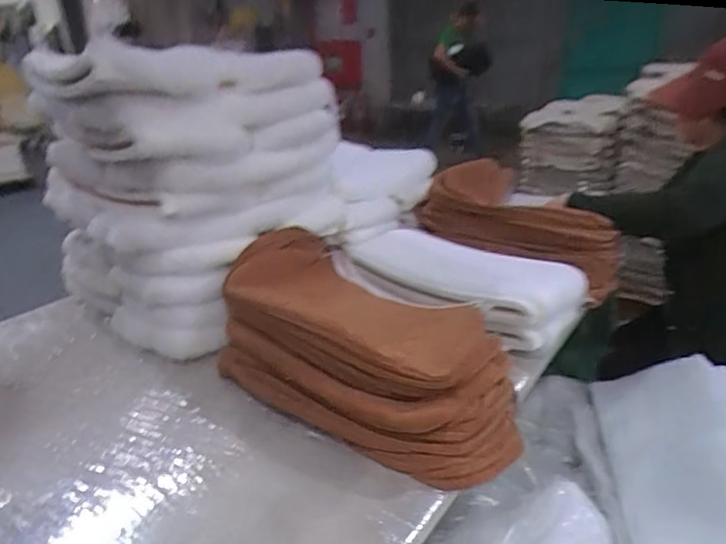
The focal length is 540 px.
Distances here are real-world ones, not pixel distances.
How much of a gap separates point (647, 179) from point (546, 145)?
0.452 m

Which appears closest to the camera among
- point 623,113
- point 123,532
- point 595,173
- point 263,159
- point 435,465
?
point 123,532

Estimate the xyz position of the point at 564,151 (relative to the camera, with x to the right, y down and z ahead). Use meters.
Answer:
(0.923, -0.552, 2.468)

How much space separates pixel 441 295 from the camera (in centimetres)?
101.2

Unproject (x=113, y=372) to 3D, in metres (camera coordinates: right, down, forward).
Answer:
(-0.452, 0.183, 0.979)

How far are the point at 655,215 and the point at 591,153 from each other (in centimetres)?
121.0

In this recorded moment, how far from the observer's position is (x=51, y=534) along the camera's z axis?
649 mm

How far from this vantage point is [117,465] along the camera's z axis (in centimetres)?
74.7

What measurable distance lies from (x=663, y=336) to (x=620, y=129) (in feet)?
3.467

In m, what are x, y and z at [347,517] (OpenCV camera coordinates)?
(-0.020, 0.308, 0.676)

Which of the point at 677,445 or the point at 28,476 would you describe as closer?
the point at 28,476

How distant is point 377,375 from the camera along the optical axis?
0.735 meters

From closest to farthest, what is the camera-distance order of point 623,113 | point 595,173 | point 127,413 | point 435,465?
point 435,465 < point 127,413 < point 623,113 < point 595,173

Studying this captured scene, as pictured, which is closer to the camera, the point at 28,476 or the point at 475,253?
the point at 28,476

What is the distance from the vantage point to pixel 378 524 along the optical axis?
2.186ft

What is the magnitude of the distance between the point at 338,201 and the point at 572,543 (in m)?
0.804

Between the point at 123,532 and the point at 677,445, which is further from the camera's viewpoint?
the point at 677,445

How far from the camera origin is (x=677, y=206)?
1.172 m

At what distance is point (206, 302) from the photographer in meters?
0.981

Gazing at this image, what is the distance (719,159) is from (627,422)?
601 mm

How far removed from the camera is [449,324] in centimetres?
83.6

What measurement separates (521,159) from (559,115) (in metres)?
0.535

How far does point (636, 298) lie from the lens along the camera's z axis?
2498 millimetres
